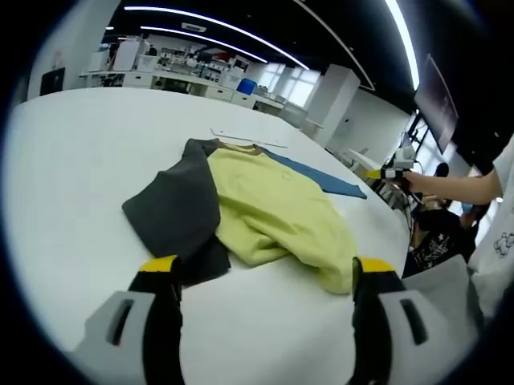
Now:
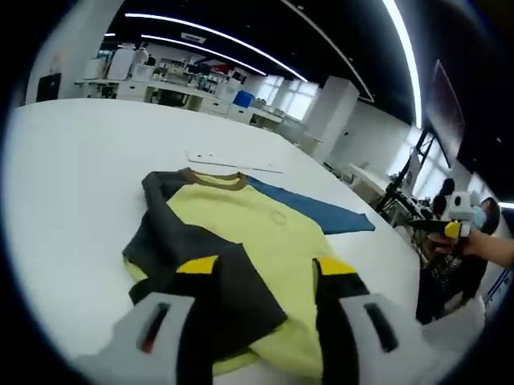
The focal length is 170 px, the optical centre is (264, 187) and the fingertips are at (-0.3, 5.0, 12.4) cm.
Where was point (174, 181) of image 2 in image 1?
[209, 146]
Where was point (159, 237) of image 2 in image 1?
[198, 183]
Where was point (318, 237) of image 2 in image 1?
[317, 191]
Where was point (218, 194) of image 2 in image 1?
[242, 156]
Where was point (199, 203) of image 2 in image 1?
[228, 161]
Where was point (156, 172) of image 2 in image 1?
[194, 139]
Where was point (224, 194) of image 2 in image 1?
[246, 157]
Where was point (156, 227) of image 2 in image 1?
[196, 175]
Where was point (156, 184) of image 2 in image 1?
[198, 145]
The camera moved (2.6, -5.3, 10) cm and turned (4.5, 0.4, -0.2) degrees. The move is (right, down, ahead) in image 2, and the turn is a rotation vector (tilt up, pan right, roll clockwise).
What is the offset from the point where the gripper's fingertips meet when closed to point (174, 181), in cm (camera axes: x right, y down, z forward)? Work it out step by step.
Same point in image 1: (209, 146)
Lens distortion: too large to triangulate
Depth ≈ 25.9 cm
Right of the camera ≈ -15.2 cm
Down from the camera ≈ -1.1 cm
Offset = (right, down, depth) - fingertips = (-15.2, -1.1, 25.9) - (-0.3, 5.0, 12.4) = (-14.9, -6.1, 13.5) cm
Between the fingers? no
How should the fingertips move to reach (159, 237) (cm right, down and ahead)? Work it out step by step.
Same point in image 1: (198, 183)
Lens distortion: too large to triangulate
Depth ≈ 15.3 cm
Right of the camera ≈ -11.4 cm
Down from the camera ≈ 5.3 cm
Offset = (right, down, depth) - fingertips = (-11.4, 5.3, 15.3) - (-0.3, 5.0, 12.4) = (-11.1, 0.3, 2.9) cm
Between the fingers? no
